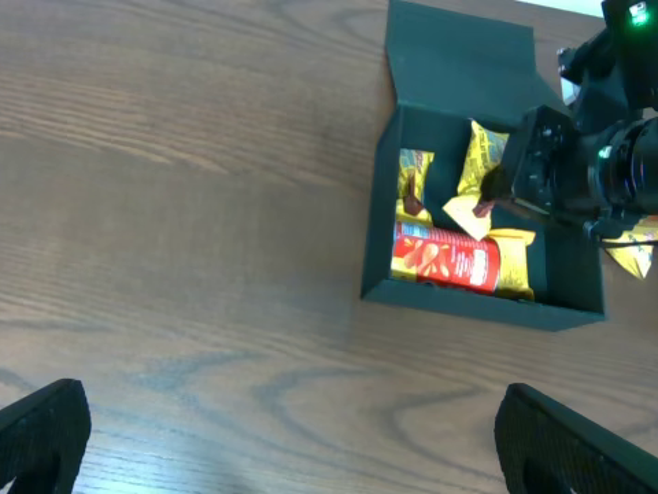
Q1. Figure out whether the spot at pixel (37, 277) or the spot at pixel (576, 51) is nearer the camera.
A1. The spot at pixel (576, 51).

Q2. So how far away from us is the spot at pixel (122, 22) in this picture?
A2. 514 mm.

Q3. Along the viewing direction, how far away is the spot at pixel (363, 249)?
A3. 466 mm.

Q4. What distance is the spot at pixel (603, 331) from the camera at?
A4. 482 mm.

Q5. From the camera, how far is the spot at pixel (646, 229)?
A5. 491 mm.

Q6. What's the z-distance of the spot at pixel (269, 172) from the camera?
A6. 478 mm.

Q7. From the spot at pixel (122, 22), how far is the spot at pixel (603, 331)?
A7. 641 mm.

